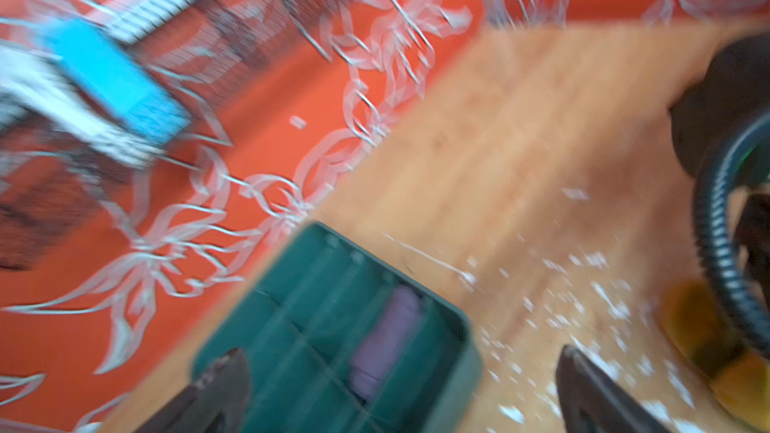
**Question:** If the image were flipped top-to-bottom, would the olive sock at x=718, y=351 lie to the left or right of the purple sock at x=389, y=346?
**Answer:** right

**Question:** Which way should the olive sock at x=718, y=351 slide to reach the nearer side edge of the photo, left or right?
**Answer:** right

